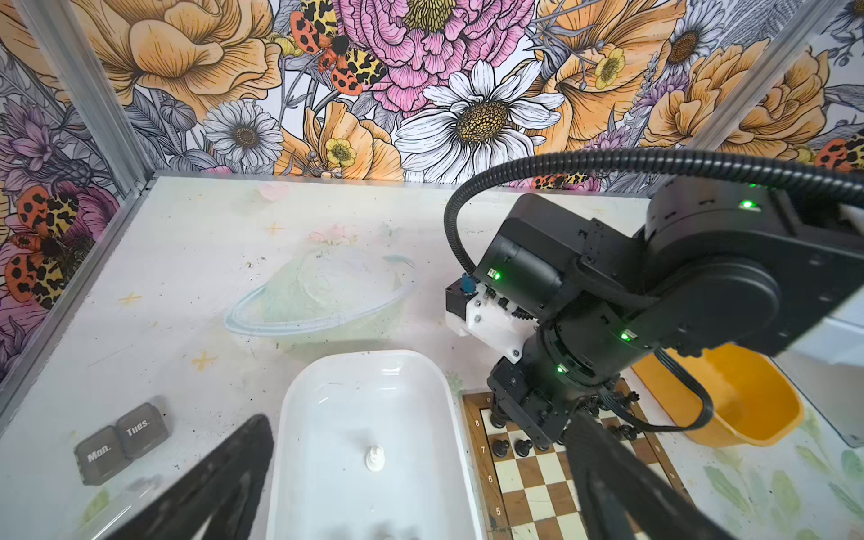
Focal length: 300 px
If the camera were rotated 180 degrees about its viewing axis, would the black chessman at <520, 448> appear to the right of the gripper?

no

To push the black chessman at <520, 448> toward the gripper, which side of it should your hand go on, right or left, as seen from the camera?

right

